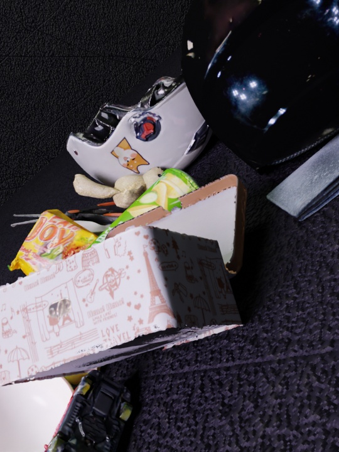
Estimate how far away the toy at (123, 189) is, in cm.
89.1
